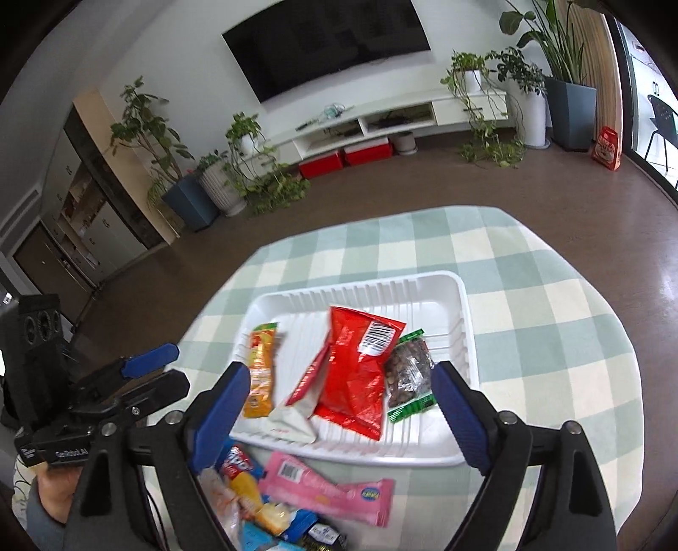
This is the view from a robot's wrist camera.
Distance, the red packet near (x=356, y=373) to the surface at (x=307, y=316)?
About 14.4cm

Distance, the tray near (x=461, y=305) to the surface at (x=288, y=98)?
About 211.1cm

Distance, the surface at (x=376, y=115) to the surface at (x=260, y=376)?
About 193.3cm

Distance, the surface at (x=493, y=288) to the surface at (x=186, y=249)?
About 254.5cm

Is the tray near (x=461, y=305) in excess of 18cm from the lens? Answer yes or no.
Yes

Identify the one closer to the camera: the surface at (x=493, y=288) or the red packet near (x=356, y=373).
The red packet near (x=356, y=373)

